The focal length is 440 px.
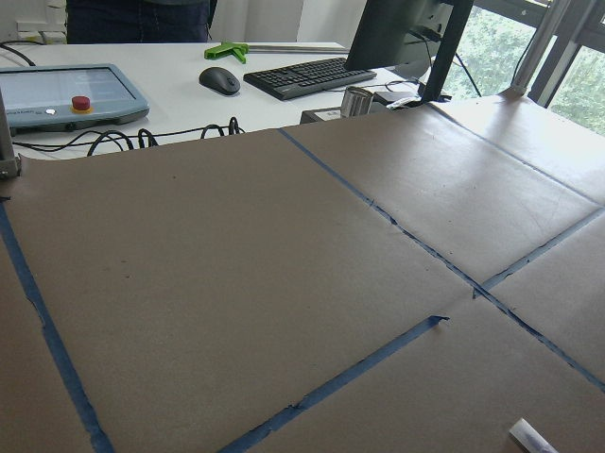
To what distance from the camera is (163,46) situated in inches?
47.12

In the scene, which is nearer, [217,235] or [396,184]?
[217,235]

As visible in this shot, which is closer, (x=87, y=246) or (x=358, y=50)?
(x=87, y=246)

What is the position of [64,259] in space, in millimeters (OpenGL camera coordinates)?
(-221, -28, -407)

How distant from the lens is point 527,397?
1.286 ft

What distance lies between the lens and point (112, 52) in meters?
1.092

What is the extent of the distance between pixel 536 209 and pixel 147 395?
61.6 centimetres

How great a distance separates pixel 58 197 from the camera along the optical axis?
0.470m

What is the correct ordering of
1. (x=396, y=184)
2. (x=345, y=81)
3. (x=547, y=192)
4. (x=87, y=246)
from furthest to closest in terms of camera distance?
1. (x=345, y=81)
2. (x=547, y=192)
3. (x=396, y=184)
4. (x=87, y=246)

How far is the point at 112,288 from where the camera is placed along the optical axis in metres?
0.392

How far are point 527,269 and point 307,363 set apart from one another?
33.4 cm

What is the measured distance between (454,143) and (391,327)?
512 millimetres

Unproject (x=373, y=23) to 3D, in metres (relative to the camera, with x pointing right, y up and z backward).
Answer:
(0.143, 0.416, -0.887)

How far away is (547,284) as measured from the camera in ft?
1.750

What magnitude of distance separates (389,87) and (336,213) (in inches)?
34.62

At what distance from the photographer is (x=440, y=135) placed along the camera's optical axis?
2.762ft

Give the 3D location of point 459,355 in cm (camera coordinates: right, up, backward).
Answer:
(14.8, -12.0, -41.6)

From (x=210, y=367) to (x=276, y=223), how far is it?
20.9cm

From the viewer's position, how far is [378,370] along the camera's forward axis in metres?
0.382

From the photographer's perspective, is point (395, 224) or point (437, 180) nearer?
point (395, 224)

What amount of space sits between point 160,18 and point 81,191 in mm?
1028

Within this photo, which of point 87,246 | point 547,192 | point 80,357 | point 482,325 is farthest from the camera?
point 547,192

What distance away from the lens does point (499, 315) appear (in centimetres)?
47.0
